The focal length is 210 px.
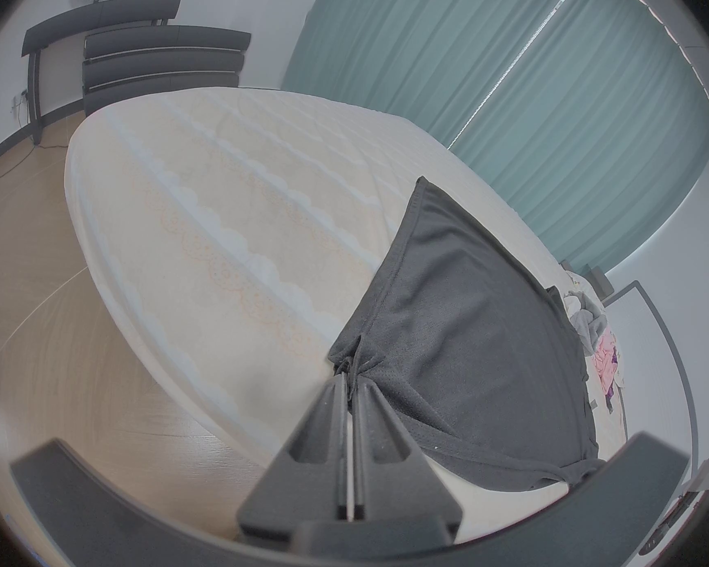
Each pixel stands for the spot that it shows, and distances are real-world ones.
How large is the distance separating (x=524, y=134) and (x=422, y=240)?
161.9 cm

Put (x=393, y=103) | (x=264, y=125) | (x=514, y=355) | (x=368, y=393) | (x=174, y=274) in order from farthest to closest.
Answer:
1. (x=393, y=103)
2. (x=264, y=125)
3. (x=514, y=355)
4. (x=174, y=274)
5. (x=368, y=393)

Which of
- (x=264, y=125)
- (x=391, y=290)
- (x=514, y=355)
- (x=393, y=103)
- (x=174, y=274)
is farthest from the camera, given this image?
(x=393, y=103)

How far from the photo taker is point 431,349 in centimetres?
14.7

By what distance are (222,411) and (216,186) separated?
0.162 m

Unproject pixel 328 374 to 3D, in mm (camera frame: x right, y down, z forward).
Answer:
(-14, 52, 115)

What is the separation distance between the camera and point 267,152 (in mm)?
199

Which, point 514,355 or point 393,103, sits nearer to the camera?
point 514,355

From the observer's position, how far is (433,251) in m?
0.224

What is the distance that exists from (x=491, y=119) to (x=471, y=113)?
14.9 centimetres

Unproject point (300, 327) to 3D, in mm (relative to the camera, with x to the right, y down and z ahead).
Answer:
(-32, 26, 122)

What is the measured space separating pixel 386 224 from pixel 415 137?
0.773 meters

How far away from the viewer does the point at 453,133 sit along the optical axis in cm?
121.4

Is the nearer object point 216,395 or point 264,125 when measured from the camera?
point 216,395

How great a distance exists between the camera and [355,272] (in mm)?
164

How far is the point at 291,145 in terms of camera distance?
23.2 cm

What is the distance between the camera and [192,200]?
0.417 ft

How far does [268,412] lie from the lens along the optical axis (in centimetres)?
9.8

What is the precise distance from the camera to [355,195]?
0.227 metres

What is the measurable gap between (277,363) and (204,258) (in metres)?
0.078

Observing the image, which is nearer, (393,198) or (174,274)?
(174,274)

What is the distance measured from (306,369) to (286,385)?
1.4 centimetres

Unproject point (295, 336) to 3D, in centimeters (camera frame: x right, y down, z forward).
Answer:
(-3.4, 3.1, 11.9)
